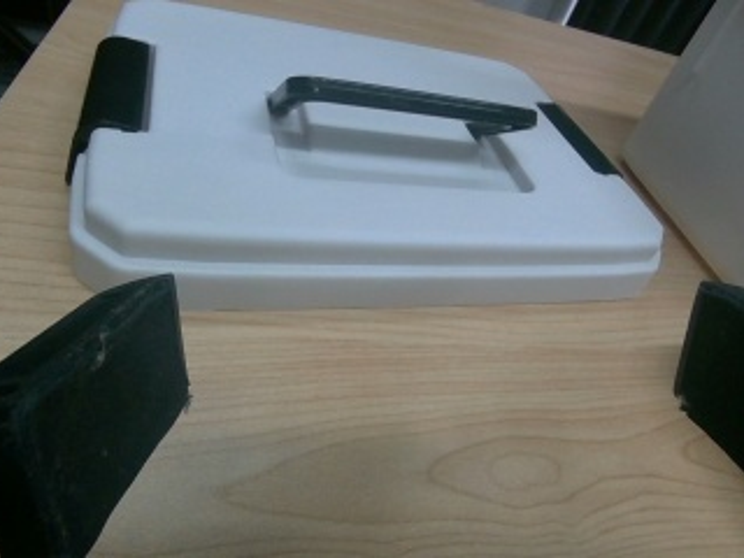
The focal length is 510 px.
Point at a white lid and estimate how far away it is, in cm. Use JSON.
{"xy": [356, 219], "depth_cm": 17.2}
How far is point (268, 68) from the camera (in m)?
0.231
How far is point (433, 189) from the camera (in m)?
0.198
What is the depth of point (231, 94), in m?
0.208
